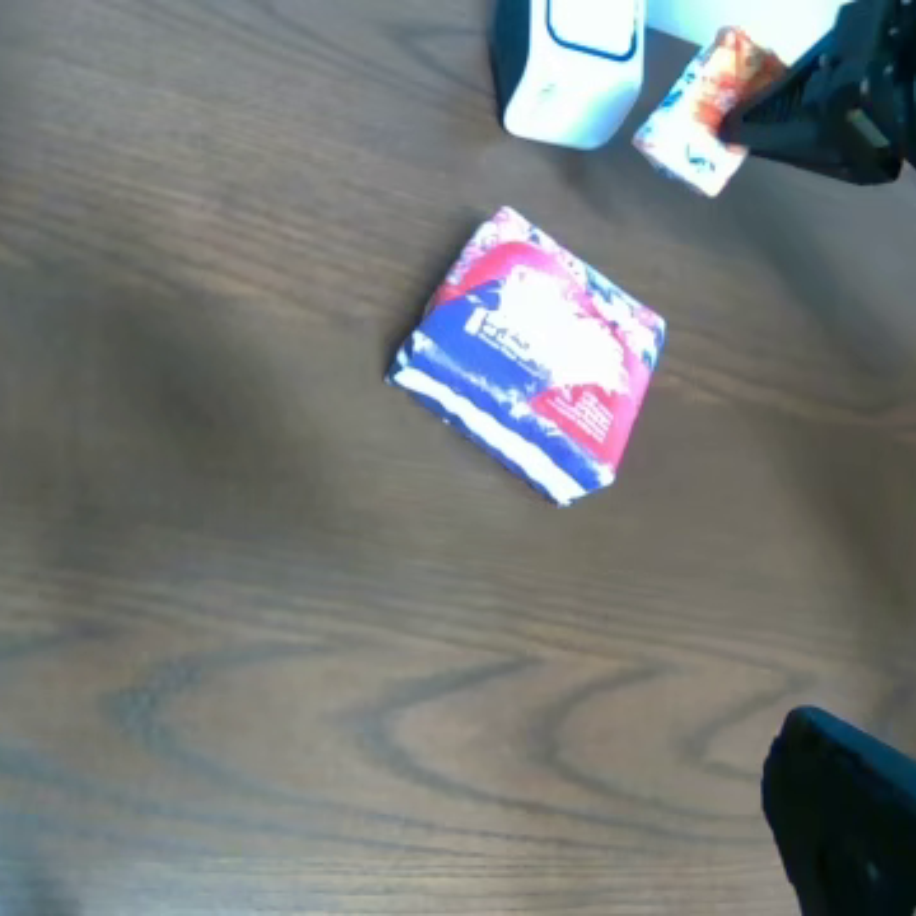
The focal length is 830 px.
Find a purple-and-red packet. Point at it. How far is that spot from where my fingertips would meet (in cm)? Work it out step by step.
Where the fingertips would meet: pixel (359, 751), depth ≈ 9.5 cm
Purple-and-red packet: pixel (530, 347), depth ≈ 46.4 cm
Forward = object depth - fingertip depth = 46.4 - 9.5 = 36.9 cm
Right of the fingertips ≈ 9.2 cm
Down from the fingertips ≈ -9.7 cm
Total distance = √(forward² + right² + down²) = √(36.9² + 9.2² + (-9.7)²) = 39.2 cm
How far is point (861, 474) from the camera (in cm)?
59.5
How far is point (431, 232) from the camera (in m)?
0.524
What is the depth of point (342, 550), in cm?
43.2
